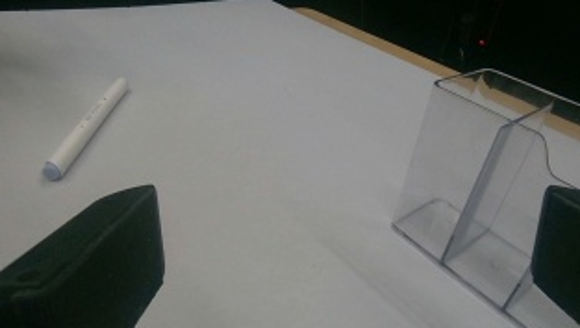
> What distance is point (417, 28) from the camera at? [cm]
173.2 cm.
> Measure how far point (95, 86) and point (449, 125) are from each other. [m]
About 0.328 m.
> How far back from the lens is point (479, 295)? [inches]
8.9 in.
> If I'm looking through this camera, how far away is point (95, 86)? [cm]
It's about 39.0 cm away.
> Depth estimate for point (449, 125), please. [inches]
The depth is 8.3 in.
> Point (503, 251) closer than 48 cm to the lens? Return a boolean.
true
